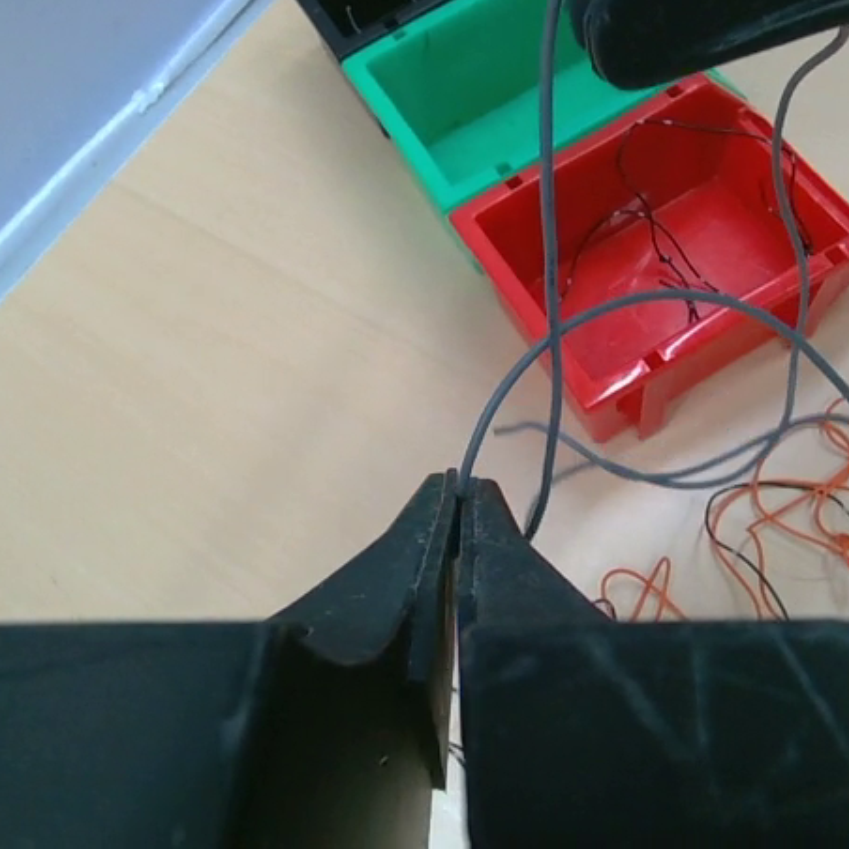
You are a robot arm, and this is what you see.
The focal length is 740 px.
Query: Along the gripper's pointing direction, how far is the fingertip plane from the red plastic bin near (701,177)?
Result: 27.4 centimeters
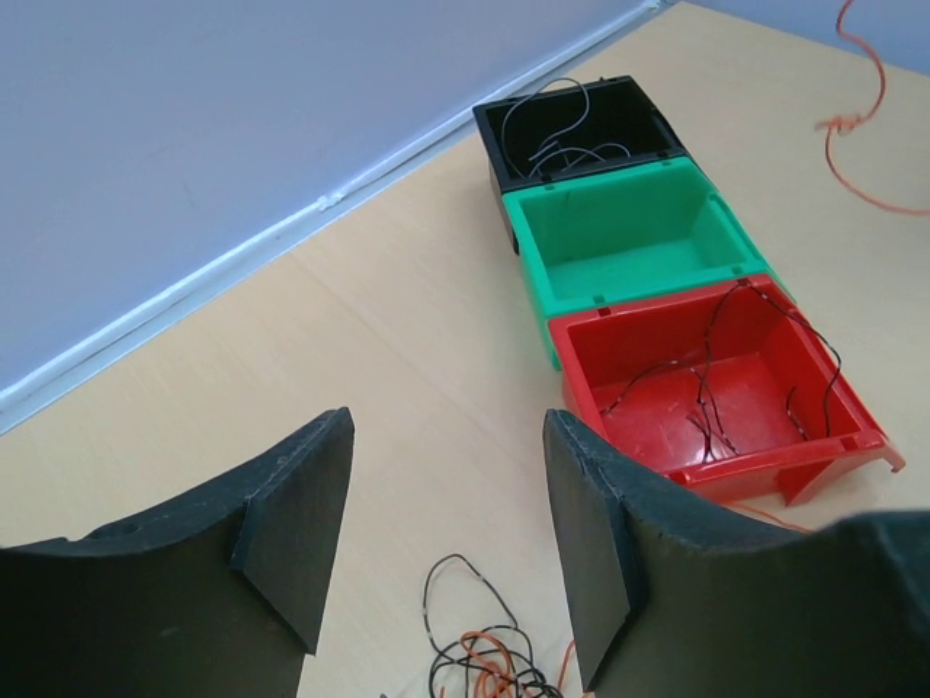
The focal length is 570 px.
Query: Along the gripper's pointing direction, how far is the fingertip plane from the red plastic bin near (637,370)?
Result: 15.7 centimeters
